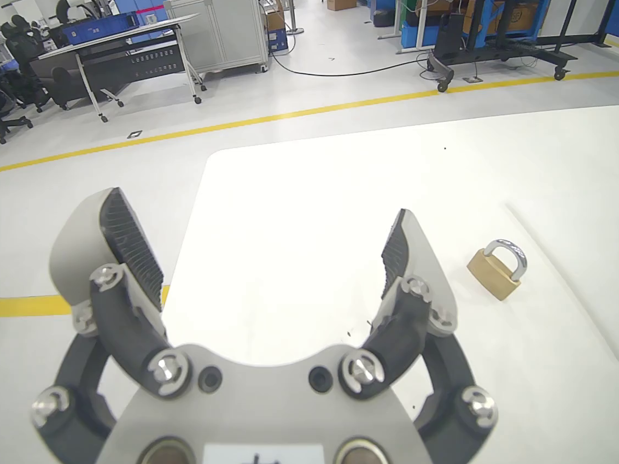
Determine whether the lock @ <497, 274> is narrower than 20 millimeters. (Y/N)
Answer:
N
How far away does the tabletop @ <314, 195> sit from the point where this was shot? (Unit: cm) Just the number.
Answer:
39.4
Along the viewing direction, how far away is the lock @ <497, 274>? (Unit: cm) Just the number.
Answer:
24.5
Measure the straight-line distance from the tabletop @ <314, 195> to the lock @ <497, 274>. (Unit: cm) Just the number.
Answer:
23.0
